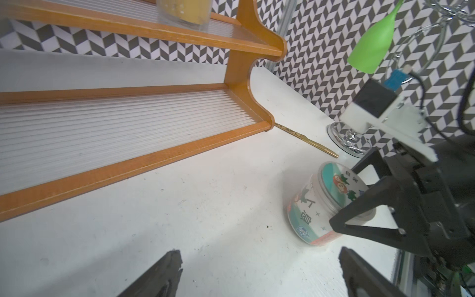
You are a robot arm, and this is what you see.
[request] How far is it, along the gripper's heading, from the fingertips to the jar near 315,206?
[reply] 9.8 cm
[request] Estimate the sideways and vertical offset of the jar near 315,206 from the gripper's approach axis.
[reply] right by 8.3 cm, down by 5.7 cm
